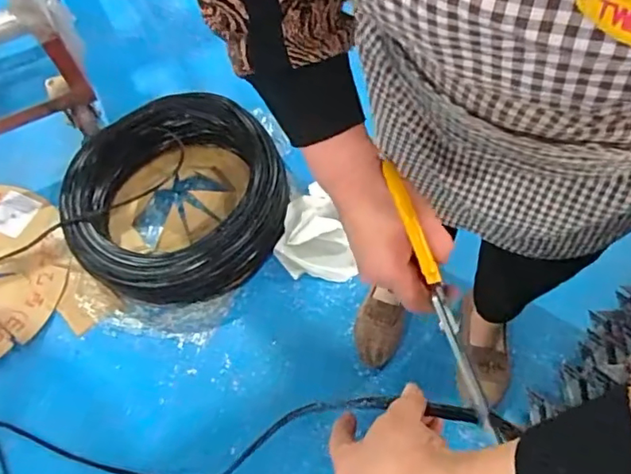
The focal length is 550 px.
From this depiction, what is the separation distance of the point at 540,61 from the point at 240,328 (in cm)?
94.3

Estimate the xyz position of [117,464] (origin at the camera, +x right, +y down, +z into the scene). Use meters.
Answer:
(-0.371, 0.424, 1.022)

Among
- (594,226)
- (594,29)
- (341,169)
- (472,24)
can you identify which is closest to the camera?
(594,29)

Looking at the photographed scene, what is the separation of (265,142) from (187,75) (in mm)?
399

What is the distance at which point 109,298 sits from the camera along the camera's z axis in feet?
3.752

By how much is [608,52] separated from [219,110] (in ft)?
3.540

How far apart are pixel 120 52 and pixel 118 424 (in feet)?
3.174

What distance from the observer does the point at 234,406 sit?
1.046 meters

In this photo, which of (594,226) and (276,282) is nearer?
(594,226)

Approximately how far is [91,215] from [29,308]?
22.8 cm

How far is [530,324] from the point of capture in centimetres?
109.0

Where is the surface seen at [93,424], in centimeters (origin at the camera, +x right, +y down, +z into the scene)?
(-42.9, 36.2, 105.7)

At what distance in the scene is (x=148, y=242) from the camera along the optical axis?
1.212 metres

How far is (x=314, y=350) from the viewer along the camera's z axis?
42.80 inches

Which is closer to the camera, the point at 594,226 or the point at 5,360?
the point at 594,226

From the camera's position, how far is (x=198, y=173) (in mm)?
1257

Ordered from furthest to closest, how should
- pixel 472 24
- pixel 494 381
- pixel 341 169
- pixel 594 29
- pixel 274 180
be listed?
pixel 274 180 → pixel 494 381 → pixel 341 169 → pixel 472 24 → pixel 594 29

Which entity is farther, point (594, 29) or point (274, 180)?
point (274, 180)

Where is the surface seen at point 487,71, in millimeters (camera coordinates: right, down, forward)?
(84, -80, 266)

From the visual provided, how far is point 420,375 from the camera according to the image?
998 millimetres

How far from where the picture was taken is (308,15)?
0.371 m

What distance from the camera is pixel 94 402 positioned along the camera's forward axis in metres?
1.073

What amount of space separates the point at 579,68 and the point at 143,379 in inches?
40.13
